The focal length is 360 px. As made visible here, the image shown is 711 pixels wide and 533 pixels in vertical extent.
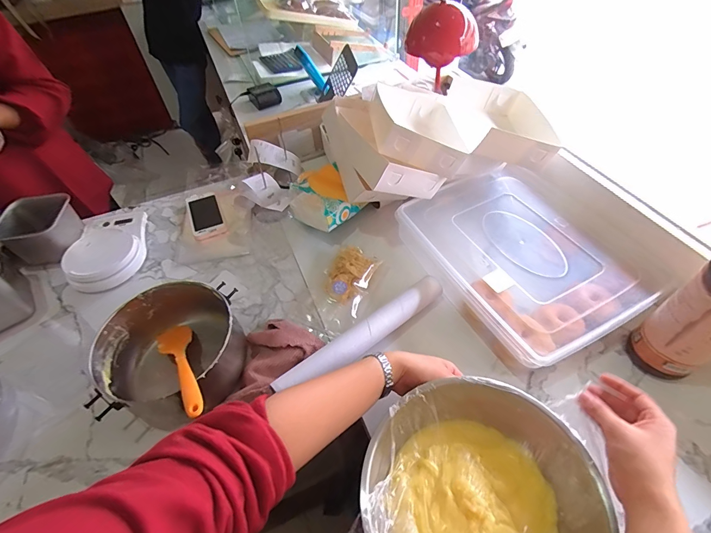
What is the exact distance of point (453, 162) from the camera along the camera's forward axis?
59.5 cm

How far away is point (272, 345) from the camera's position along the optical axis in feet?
1.780

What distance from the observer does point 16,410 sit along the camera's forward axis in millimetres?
509

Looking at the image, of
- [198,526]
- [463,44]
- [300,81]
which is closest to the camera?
[198,526]

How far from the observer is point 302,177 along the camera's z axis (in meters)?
0.671

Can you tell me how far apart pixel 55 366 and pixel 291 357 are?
438 mm

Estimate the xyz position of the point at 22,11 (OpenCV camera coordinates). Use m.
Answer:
(-1.321, -1.011, 1.431)

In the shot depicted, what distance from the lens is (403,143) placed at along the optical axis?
56.3 cm

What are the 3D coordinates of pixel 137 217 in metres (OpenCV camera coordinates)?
(-0.468, -0.105, 0.775)

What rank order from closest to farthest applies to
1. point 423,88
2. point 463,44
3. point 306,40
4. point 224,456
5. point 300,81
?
point 224,456
point 463,44
point 423,88
point 300,81
point 306,40

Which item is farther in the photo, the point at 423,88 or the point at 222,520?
the point at 423,88

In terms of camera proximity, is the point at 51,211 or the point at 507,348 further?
the point at 51,211

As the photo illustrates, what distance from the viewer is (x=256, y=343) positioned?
0.570m

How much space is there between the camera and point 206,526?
25.3 cm

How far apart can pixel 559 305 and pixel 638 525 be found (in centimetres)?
28.2

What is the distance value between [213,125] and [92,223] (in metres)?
1.353

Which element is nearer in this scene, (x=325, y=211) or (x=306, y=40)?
(x=325, y=211)

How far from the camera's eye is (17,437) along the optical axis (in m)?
0.506

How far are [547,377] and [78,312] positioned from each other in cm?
79.2

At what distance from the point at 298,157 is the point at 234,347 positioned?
19.80 inches

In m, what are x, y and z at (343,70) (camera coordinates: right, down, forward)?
(-0.029, -0.481, 0.889)

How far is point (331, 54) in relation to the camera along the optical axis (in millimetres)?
1133

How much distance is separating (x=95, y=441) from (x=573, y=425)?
2.061ft
